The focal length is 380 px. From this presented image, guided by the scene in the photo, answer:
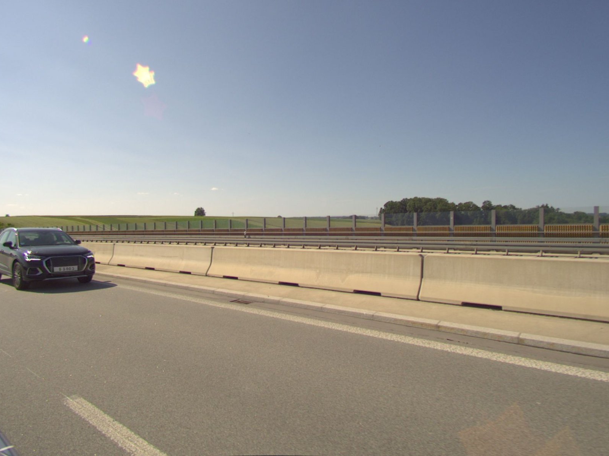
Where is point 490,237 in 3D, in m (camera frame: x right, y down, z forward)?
(9.35, 0.47, 20.00)

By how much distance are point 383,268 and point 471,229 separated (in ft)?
48.9

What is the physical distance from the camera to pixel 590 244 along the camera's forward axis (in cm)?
1644

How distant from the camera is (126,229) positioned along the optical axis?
4261cm

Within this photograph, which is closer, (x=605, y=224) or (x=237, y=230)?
(x=605, y=224)

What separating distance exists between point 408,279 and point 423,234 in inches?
611

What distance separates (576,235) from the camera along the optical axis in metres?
17.9

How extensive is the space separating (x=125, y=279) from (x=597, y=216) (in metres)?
19.3

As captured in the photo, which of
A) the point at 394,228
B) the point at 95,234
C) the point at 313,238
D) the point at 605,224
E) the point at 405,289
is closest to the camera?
the point at 405,289

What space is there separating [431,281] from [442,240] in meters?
14.1

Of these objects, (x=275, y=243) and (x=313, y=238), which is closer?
(x=313, y=238)

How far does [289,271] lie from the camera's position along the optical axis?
8.88m

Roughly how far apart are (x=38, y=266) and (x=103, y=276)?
107 inches

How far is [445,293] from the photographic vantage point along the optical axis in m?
6.71

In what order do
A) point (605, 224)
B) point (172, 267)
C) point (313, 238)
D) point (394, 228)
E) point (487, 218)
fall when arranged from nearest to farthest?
point (172, 267)
point (605, 224)
point (487, 218)
point (394, 228)
point (313, 238)

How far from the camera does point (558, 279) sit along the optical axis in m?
5.87

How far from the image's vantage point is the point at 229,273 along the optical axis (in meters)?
10.0

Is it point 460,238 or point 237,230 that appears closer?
point 460,238

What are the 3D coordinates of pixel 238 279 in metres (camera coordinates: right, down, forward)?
(-1.78, 1.36, 10.14)

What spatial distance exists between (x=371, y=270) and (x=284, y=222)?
68.4ft

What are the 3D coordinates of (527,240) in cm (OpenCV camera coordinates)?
(1004, 55, 1803)

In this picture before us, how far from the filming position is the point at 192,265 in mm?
11079

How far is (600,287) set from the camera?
5567mm
